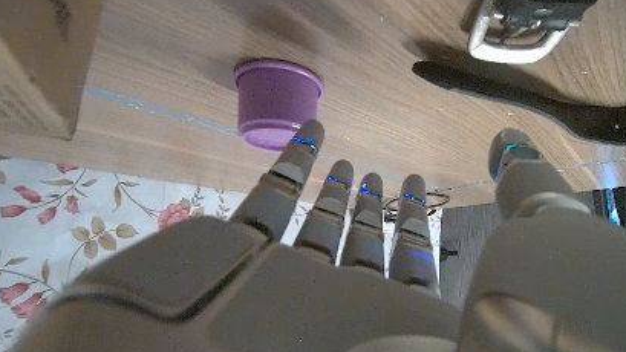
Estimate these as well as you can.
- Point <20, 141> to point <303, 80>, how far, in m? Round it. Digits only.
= 0.35
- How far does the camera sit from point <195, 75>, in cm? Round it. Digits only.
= 27
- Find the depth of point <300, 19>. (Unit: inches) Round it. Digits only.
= 8
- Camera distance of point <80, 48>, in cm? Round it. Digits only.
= 18
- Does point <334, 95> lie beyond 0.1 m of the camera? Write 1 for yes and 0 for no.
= 1
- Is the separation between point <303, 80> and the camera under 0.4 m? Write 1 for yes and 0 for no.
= 1
